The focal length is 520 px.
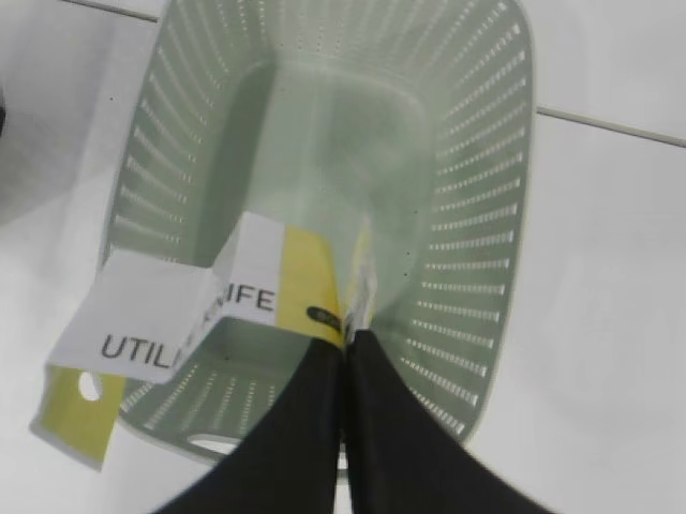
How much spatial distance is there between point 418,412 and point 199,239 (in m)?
0.219

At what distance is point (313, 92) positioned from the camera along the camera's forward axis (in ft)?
0.997

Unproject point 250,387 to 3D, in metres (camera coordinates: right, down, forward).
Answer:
(-0.048, 0.076, 0.267)

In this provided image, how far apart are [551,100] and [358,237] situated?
144 mm

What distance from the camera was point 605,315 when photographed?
309 mm

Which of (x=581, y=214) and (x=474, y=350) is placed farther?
(x=581, y=214)

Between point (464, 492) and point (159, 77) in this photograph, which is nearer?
point (464, 492)

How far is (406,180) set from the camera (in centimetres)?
30.6

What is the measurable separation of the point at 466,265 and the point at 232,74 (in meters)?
0.162

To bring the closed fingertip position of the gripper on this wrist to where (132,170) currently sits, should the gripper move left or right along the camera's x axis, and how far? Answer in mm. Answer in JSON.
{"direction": "left", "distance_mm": 82}

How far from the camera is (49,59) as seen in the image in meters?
0.285

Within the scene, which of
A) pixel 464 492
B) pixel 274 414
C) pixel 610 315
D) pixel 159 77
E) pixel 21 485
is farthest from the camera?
pixel 610 315

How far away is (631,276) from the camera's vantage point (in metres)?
0.314

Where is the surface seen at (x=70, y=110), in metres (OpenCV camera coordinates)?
(-0.146, -0.067, 0.281)

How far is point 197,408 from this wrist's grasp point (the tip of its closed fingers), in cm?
13.1

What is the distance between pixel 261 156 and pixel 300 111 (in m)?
0.035

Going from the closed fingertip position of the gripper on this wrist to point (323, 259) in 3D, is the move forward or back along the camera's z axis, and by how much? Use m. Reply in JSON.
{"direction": "forward", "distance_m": 0.019}

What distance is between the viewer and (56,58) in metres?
0.286

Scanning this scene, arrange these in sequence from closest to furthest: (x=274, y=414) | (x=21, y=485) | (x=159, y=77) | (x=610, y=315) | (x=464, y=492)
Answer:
1. (x=464, y=492)
2. (x=274, y=414)
3. (x=159, y=77)
4. (x=21, y=485)
5. (x=610, y=315)

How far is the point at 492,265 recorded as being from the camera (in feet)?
0.753

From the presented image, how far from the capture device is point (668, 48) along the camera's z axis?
0.332 meters

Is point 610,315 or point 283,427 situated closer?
point 283,427

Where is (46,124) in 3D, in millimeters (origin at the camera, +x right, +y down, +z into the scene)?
(-156, -59, 278)

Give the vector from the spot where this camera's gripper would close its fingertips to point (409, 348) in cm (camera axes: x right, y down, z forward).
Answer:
(3.6, 3.5, 16.2)

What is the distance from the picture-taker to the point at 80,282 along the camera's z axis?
27.1cm

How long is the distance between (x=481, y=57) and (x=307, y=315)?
0.190 meters

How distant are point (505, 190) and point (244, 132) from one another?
146 millimetres
